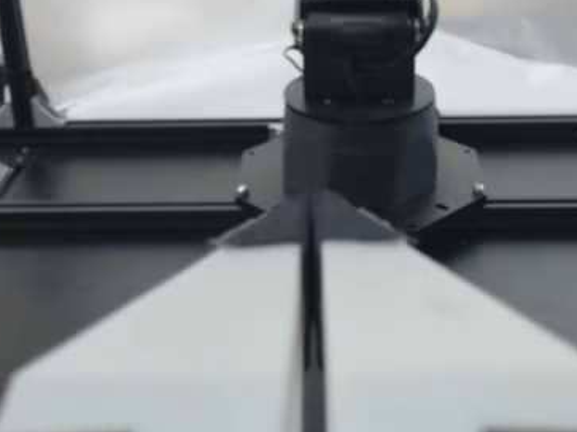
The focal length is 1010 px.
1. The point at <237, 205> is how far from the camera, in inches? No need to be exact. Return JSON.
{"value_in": 32}
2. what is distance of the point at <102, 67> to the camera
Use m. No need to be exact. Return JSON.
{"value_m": 1.08}
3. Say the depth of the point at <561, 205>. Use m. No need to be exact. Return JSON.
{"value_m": 0.81}
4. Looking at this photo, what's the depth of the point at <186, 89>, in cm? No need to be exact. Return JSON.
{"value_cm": 107}
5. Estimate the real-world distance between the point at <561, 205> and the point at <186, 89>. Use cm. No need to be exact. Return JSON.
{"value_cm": 44}
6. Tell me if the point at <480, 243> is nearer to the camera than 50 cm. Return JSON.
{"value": false}
